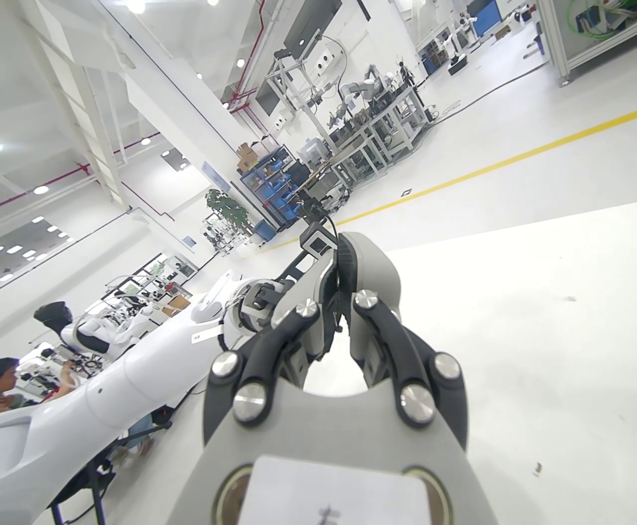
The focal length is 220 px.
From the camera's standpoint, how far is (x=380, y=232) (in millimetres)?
2345

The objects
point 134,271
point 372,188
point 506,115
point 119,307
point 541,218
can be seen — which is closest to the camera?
point 541,218

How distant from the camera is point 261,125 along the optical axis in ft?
20.843

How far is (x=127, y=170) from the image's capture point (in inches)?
222.18

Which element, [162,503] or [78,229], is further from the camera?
[78,229]

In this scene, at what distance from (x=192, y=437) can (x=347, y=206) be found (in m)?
3.266

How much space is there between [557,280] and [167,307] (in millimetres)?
3133

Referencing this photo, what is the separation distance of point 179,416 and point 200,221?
5.140 m

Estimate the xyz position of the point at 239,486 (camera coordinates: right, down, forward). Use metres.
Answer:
(-0.021, 0.052, 0.047)

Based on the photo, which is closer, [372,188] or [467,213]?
[467,213]

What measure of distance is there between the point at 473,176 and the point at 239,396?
2.404 metres

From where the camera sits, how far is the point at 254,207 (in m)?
4.852

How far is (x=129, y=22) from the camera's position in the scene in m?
3.646

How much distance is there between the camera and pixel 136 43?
12.229 ft

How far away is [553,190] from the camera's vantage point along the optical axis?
52.61 inches

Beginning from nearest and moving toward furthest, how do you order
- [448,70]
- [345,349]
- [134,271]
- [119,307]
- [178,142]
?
[345,349]
[119,307]
[178,142]
[448,70]
[134,271]

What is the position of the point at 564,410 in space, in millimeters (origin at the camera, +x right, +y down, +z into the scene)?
(237, 173, 232)

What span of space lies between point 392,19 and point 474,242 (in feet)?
21.055

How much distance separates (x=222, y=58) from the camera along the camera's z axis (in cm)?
515.2

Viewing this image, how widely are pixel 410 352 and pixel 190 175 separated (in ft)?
24.751

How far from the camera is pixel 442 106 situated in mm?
4135

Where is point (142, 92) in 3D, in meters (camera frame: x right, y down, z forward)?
(-3.371, -2.638, 3.824)
